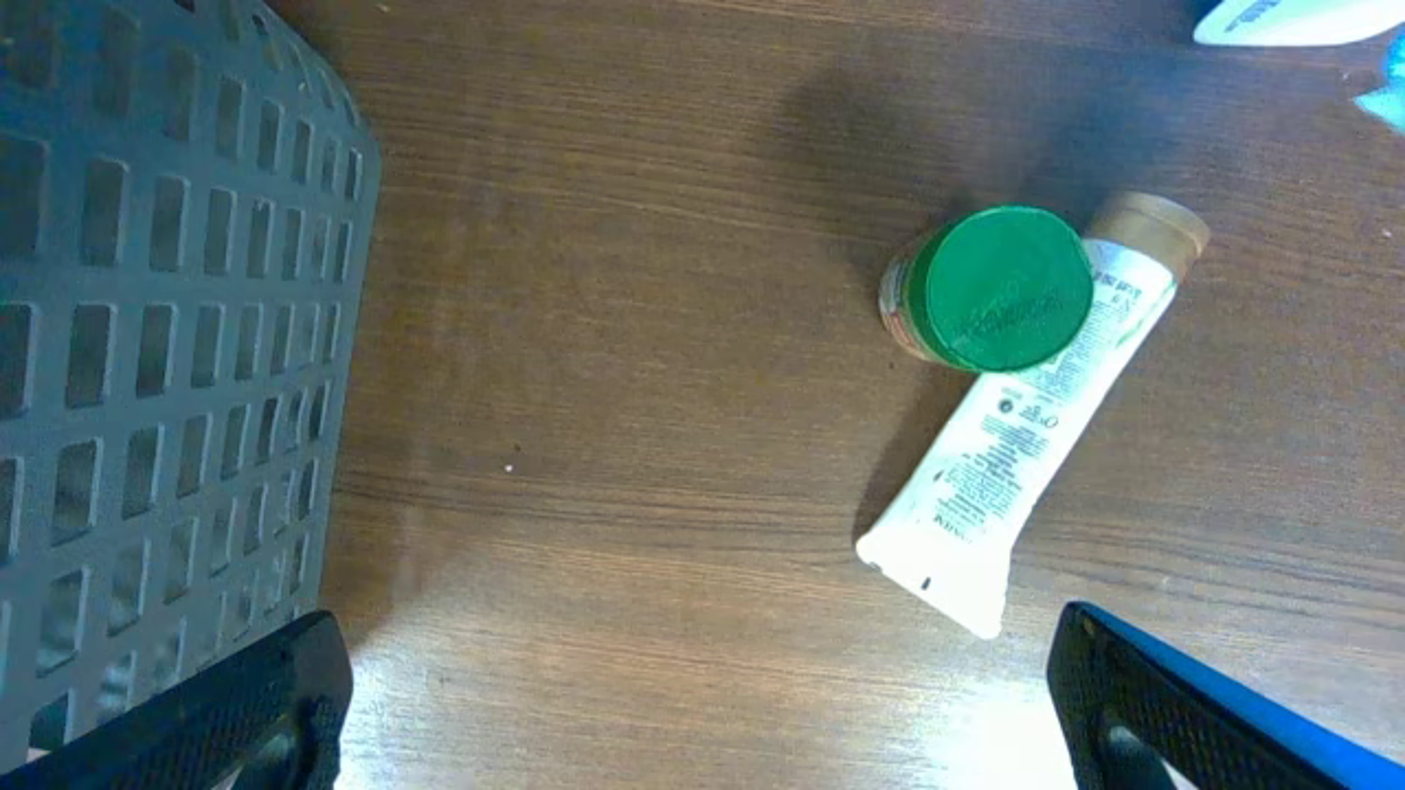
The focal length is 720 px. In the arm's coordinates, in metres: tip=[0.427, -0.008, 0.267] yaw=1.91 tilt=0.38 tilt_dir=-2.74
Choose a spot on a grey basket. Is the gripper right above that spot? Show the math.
Grey basket: pixel (192, 156)
Going straight down, the gripper lands at: (717, 421)
Gap right in the picture ~ -0.156 m
Gap up in the picture ~ 0.094 m
Picture right, in the arm's axes = (cos(yaw), sin(yaw)) = (cos(1.91), sin(1.91)) = (-0.333, 0.943)
Picture up, in the arm's axes = (-sin(yaw), cos(yaw)) = (-0.943, -0.333)
Move = gap right * picture right + gap up * picture up = -0.156 * (-0.333, 0.943) + 0.094 * (-0.943, -0.333) = (-0.037, -0.178) m
Target = tip + move = (0.427, -0.008) + (-0.037, -0.178) = (0.390, -0.186) m
Length of the move = sqrt((-0.037)**2 + (-0.178)**2) = 0.182 m
Lined up (within 0.02 m)? 0.182 >= 0.02, so no
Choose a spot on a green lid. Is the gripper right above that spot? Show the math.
Green lid: pixel (1002, 273)
Going straight down, the gripper lands at: (717, 421)
Gap right in the picture ~ 0.110 m
Gap up in the picture ~ 0.069 m
Picture right, in the arm's axes = (cos(yaw), sin(yaw)) = (cos(1.91), sin(1.91)) = (-0.333, 0.943)
Picture up, in the arm's axes = (-sin(yaw), cos(yaw)) = (-0.943, -0.333)
Move = gap right * picture right + gap up * picture up = 0.110 * (-0.333, 0.943) + 0.069 * (-0.943, -0.333) = (-0.102, 0.081) m
Target = tip + move = (0.427, -0.008) + (-0.102, 0.081) = (0.325, 0.073) m
Length of the move = sqrt((-0.102)**2 + 0.081**2) = 0.130 m
Lined up (within 0.02 m)? 0.130 >= 0.02, so no
